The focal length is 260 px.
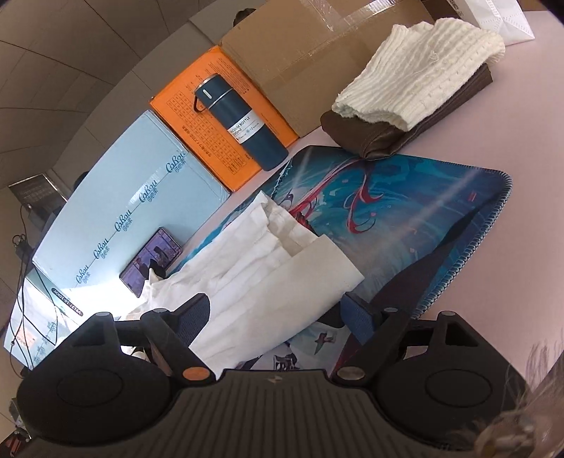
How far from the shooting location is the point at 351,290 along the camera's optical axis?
0.159 m

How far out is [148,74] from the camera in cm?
316.4

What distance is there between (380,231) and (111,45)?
11.685ft

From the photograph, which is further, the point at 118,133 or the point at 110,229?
the point at 118,133

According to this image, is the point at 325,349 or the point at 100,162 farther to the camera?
the point at 100,162

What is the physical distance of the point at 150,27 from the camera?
239.7cm

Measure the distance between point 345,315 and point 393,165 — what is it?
0.170m

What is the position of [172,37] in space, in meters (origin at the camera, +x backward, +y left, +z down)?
(-3.024, 1.554, -3.061)

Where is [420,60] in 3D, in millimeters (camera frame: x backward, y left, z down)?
(-237, -186, -218)

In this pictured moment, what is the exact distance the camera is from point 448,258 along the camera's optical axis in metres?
0.124

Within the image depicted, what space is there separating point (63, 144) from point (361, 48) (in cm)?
453.0

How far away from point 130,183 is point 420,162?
0.527 m

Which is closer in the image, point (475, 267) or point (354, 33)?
point (475, 267)

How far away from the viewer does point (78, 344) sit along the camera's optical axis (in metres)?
0.058

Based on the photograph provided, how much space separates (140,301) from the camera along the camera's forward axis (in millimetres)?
499

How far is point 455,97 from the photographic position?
203 millimetres

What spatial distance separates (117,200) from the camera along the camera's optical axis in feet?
1.624
